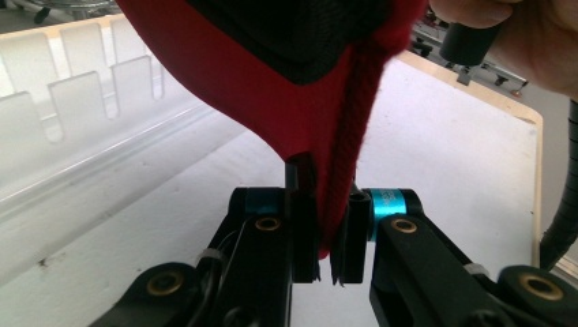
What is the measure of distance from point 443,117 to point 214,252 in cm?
38.1

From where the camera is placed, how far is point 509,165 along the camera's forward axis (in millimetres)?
332

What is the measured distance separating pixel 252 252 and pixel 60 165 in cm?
21.6

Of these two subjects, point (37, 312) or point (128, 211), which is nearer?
point (37, 312)

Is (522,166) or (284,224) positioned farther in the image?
(522,166)

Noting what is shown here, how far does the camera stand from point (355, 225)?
0.08 metres

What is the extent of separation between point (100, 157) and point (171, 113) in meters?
0.07

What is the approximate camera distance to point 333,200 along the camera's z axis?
0.08 m

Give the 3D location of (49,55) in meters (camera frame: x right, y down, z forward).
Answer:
(-0.180, -0.082, 0.221)

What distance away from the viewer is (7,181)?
0.19m

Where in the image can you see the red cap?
(273, 102)

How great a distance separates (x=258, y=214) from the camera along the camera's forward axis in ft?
0.25

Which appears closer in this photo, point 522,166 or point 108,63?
point 108,63

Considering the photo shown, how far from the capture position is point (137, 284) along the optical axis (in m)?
0.06

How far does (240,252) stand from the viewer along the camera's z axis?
0.207 feet

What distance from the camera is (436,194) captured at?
276mm

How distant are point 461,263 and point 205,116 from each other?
259mm

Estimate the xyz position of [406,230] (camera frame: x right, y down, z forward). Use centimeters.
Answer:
(2.8, 1.6, 7.1)
